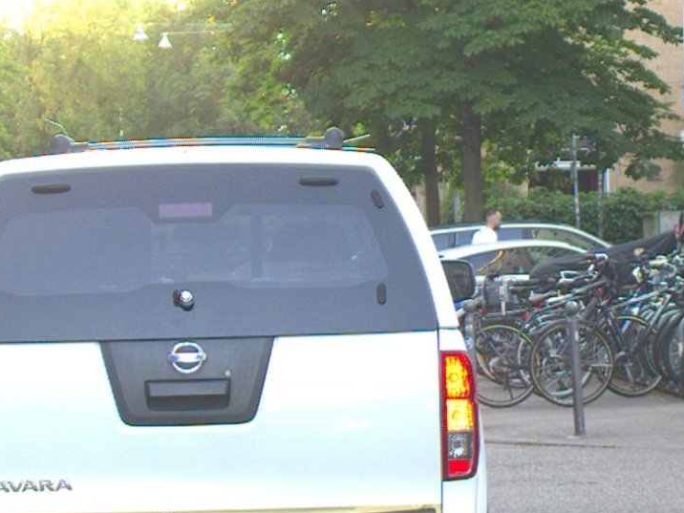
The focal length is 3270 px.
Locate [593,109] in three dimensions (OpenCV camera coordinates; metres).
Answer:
(3.32, -1.93, 43.28)

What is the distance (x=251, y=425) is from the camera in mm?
9394

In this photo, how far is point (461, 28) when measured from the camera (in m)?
44.2

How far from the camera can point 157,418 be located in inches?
371

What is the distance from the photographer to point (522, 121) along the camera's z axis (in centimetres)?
4764

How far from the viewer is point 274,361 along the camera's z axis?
31.0ft

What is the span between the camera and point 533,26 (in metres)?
45.7

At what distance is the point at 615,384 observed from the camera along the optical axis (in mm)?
27850

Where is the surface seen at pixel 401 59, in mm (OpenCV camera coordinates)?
(795, -2617, 43789)

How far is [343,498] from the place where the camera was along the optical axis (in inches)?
372

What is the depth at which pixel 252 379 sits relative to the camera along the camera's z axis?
9.43 metres

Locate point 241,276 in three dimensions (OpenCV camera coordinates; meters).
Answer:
(-0.34, 0.07, 11.04)
